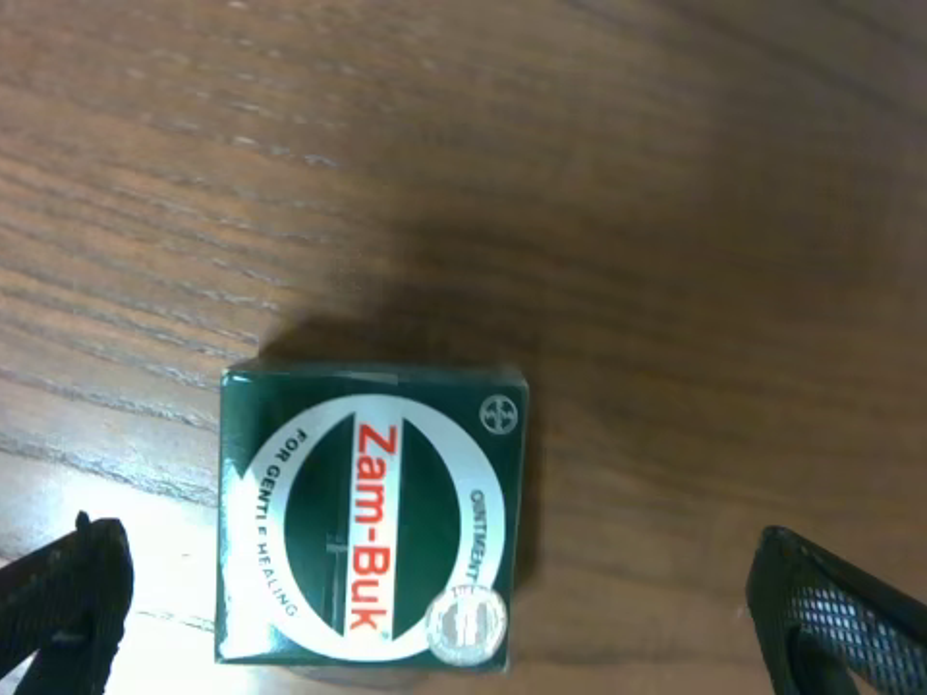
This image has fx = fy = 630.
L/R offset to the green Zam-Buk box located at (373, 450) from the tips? left: 1.3 centimeters
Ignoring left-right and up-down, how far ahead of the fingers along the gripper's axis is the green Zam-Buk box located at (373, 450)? 3.2 centimeters
